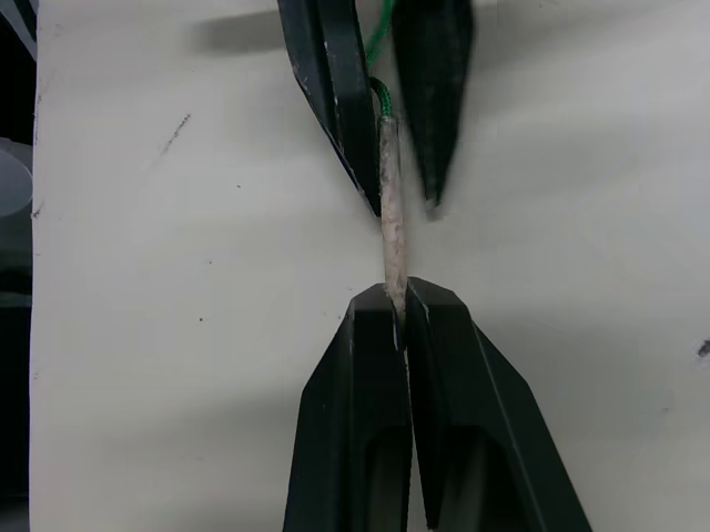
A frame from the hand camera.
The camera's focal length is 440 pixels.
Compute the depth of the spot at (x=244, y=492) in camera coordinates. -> approx. 98 millimeters
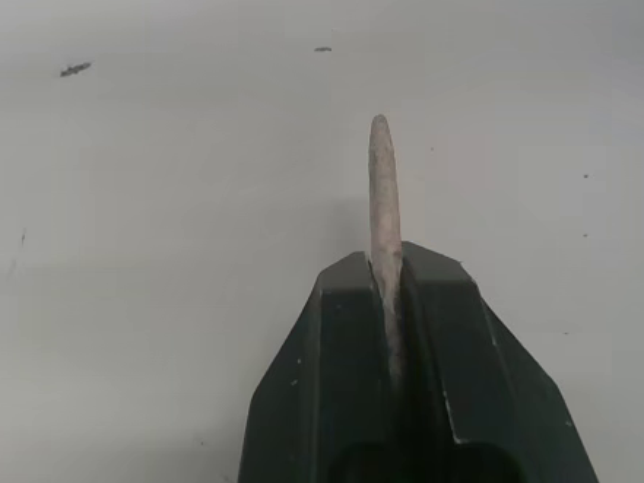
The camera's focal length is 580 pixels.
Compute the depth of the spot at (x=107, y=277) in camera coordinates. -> approx. 112 millimeters
